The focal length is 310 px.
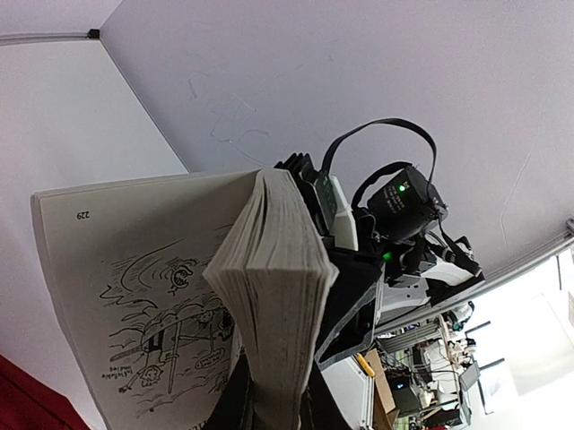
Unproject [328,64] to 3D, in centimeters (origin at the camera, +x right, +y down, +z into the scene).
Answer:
(9.4, -27.8, 53.4)

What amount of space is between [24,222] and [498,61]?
0.821 meters

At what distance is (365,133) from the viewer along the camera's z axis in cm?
57.3

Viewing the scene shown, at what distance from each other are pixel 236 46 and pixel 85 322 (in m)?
0.585

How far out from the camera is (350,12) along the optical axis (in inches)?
18.94

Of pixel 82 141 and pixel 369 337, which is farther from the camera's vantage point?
pixel 82 141

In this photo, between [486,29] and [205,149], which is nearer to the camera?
[486,29]

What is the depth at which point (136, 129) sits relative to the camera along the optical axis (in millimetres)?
571

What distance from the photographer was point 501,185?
0.533 m

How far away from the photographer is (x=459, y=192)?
1.854 feet

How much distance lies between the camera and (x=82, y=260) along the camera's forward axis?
11.0 centimetres

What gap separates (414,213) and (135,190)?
22.0 centimetres

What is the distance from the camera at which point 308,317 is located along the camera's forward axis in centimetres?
6.8

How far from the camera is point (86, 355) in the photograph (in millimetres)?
114

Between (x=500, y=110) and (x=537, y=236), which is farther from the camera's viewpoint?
(x=537, y=236)

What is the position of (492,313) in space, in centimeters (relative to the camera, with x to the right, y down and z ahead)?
(291.0, 142.6, 329.8)

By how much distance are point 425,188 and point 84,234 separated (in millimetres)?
257
